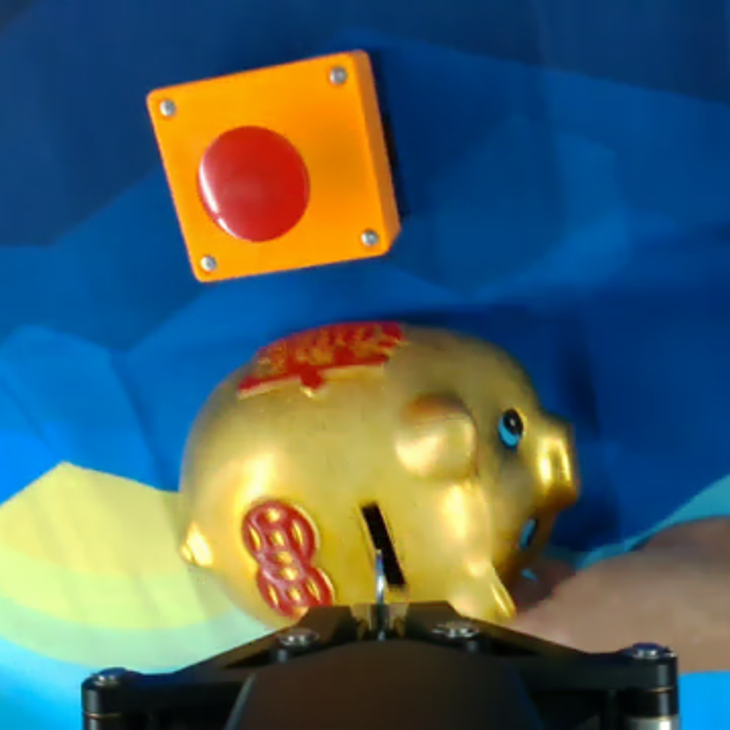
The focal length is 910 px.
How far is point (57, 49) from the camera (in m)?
0.398
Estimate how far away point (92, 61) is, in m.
0.398
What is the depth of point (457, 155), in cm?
39.0
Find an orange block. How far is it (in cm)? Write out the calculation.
Position in the image: (270, 138)
Opposite edges: (171, 191), (384, 150)
Span in pixels = sqrt((384 - 171)^2 + (191 - 150)^2) = 217 px
Actual span: about 8.1 cm
Distance = focal length * actual span / span in pixels = 910 * 8.1 / 217 = 34.0 cm
